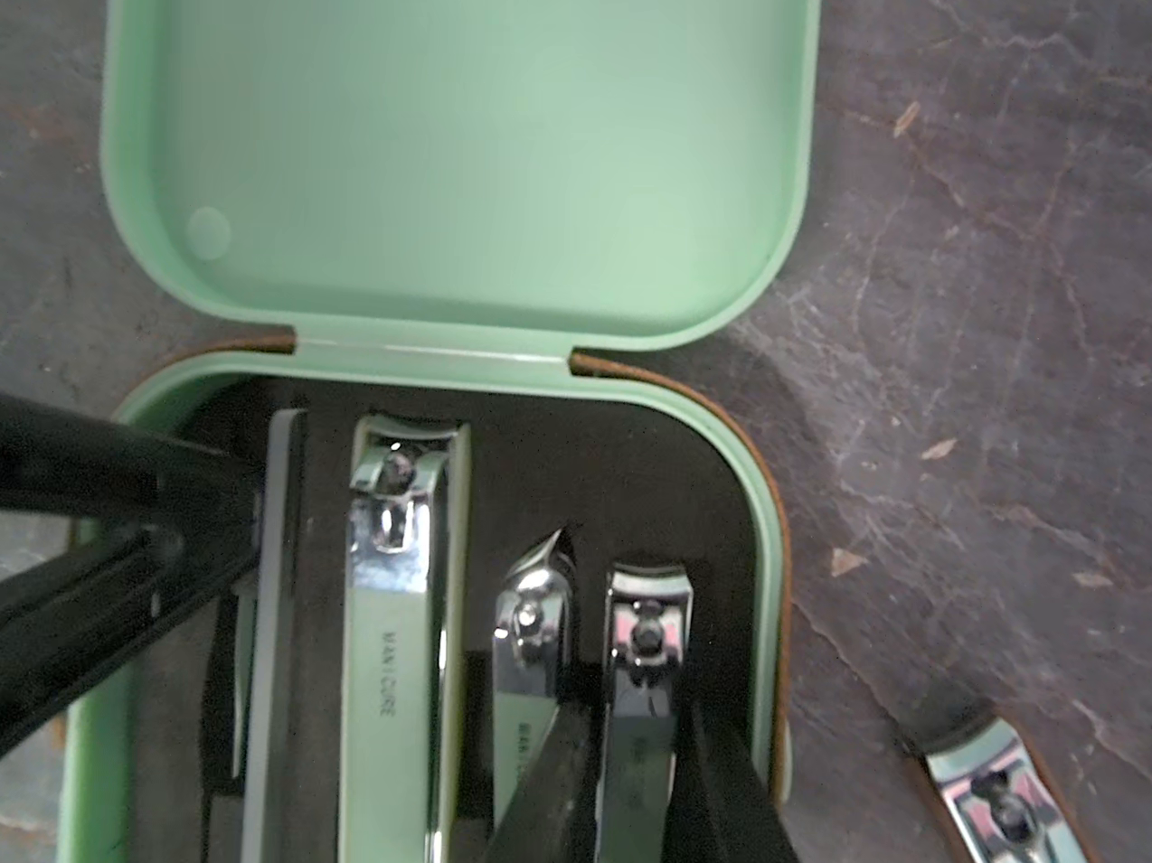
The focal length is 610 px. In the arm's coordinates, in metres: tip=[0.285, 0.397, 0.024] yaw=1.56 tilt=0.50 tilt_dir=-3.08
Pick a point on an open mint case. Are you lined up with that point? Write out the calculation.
Open mint case: pixel (448, 114)
Going straight down, the gripper lands at: (648, 749)
Gap right in the picture ≈ -0.036 m
Gap up in the picture ≈ 0.099 m
Picture right, in the arm's axes = (cos(yaw), sin(yaw)) = (cos(1.56), sin(1.56)) = (0.011, 1.000)
Picture up, in the arm's axes = (-sin(yaw), cos(yaw)) = (-1.000, 0.011)
Move = gap right · picture right + gap up · picture up = -0.036 · (0.011, 1.000) + 0.099 · (-1.000, 0.011) = (-0.099, -0.035) m
Goal = tip + move = (0.285, 0.397) + (-0.099, -0.035) = (0.186, 0.362) m
Length of the move = √((-0.099)² + (-0.035)²) = 0.105 m
Lined up (within 0.02 m)? 0.105 ≥ 0.02, so no
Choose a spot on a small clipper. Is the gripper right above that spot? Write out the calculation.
Small clipper: pixel (640, 632)
Going straight down, the gripper lands at: (648, 749)
Gap right in the picture ≈ -0.001 m
Gap up in the picture ≈ 0.017 m
Picture right, in the arm's axes = (cos(yaw), sin(yaw)) = (cos(1.56), sin(1.56)) = (0.011, 1.000)
Picture up, in the arm's axes = (-sin(yaw), cos(yaw)) = (-1.000, 0.011)
Move = gap right · picture right + gap up · picture up = -0.001 · (0.011, 1.000) + 0.017 · (-1.000, 0.011) = (-0.017, -0.001) m
Goal = tip + move = (0.285, 0.397) + (-0.017, -0.001) = (0.268, 0.396) m
Length of the move = √((-0.017)² + (-0.001)²) = 0.017 m
Lined up (within 0.02 m)? 0.017 < 0.02, so yes
